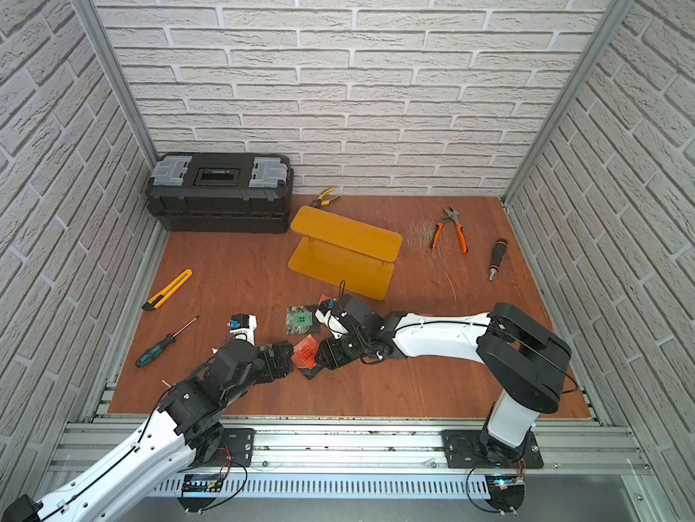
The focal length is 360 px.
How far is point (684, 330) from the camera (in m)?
0.658
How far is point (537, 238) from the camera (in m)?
1.118
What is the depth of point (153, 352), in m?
0.862
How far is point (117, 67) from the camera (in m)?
0.906
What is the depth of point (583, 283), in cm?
91.4
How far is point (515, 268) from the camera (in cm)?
105.4
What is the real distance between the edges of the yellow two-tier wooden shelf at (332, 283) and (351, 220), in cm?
19.3
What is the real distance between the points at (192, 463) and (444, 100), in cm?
103.7
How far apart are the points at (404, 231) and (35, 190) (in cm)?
93.5
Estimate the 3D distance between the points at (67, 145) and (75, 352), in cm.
45.8
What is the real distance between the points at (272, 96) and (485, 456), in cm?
99.3
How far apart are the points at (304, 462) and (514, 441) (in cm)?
41.4
